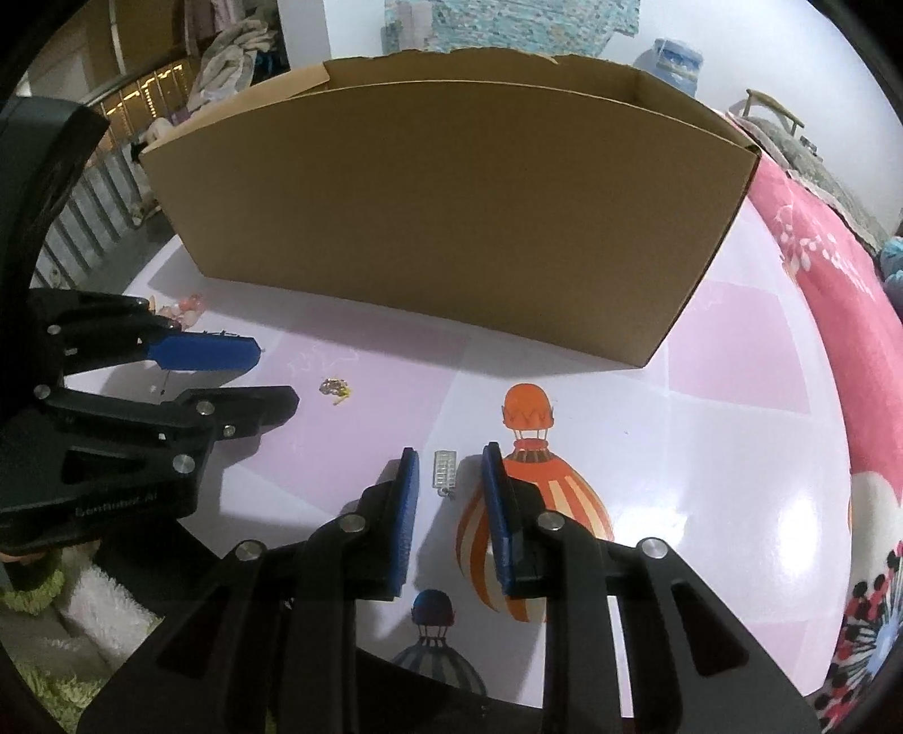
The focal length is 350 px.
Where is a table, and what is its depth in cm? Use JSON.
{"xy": [733, 451], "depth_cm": 11.6}
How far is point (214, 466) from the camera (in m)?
0.130
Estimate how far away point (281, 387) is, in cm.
13.1
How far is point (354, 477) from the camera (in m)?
0.128
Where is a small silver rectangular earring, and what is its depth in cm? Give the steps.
Pixel: (444, 468)
Opposite edges: (443, 497), (446, 450)
Size in pixels = √((446 - 443)² + (497 - 450)²) = 47 px
Real size ≈ 1.8 cm
Depth = focal length × real size / size in pixels = 350 × 1.8 / 47 = 13.4 cm
